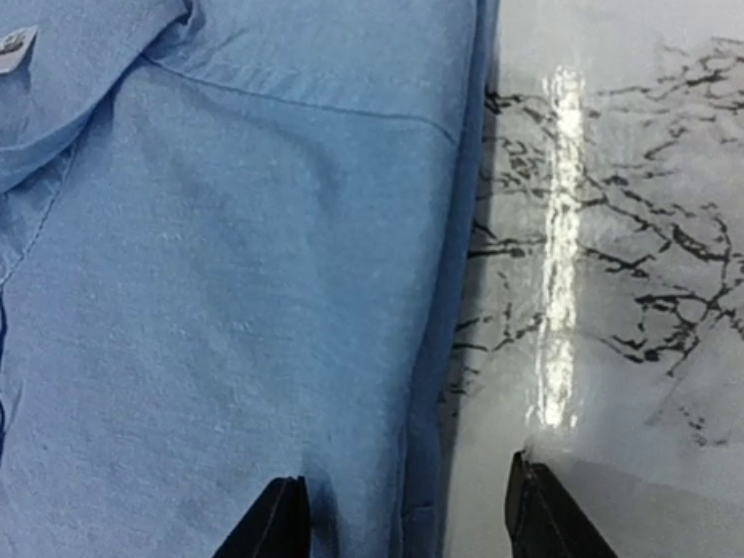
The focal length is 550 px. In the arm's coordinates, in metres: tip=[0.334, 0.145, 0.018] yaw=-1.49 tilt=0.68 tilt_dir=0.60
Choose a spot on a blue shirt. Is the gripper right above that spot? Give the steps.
Blue shirt: at (185, 228)
Going straight down, the gripper lands at: (405, 503)
Offset right in the picture ≈ -0.042 m
Offset up in the picture ≈ 0.053 m
Picture right, in the arm's axes = (cos(yaw), sin(yaw)) = (cos(-1.49), sin(-1.49)) = (0.081, -0.997)
Picture up, in the arm's axes = (-sin(yaw), cos(yaw)) = (0.997, 0.081)
Move = offset right * picture right + offset up * picture up = -0.042 * (0.081, -0.997) + 0.053 * (0.997, 0.081) = (0.049, 0.046) m
Target = tip + move = (0.334, 0.145) + (0.049, 0.046) = (0.383, 0.191) m
Length of the move = sqrt(0.049^2 + 0.046^2) = 0.067 m
Lined up (within 0.02 m)? 0.067 >= 0.02, so no
